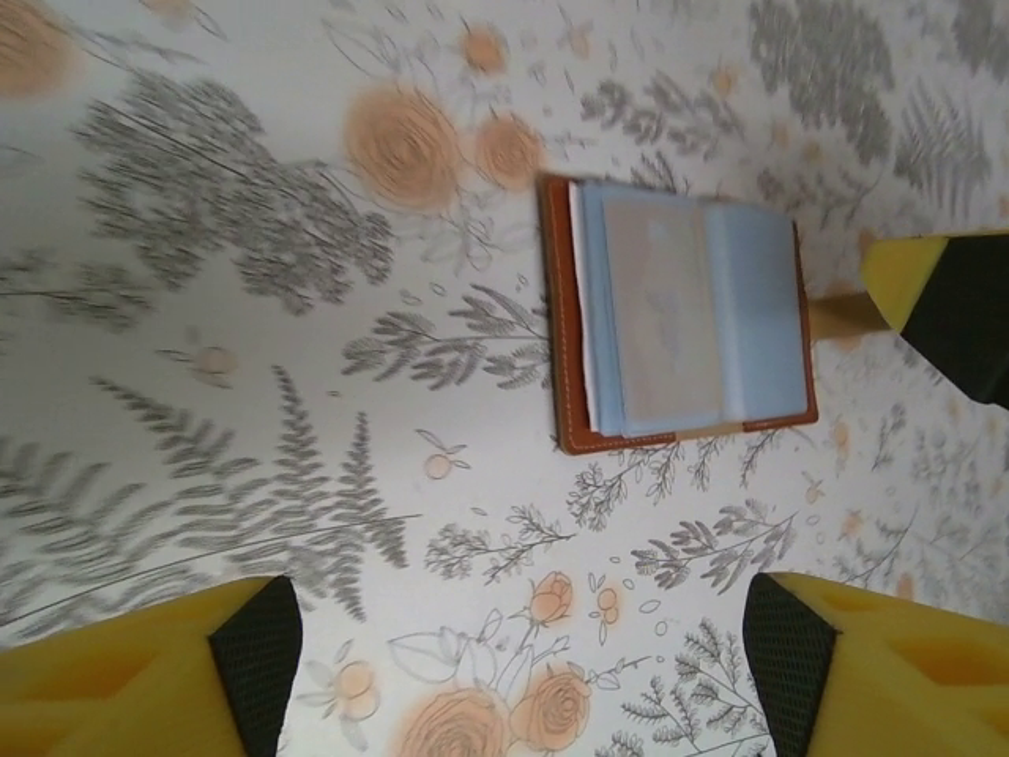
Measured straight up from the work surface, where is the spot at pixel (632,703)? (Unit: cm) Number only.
0.0
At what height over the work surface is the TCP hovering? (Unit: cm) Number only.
10.1
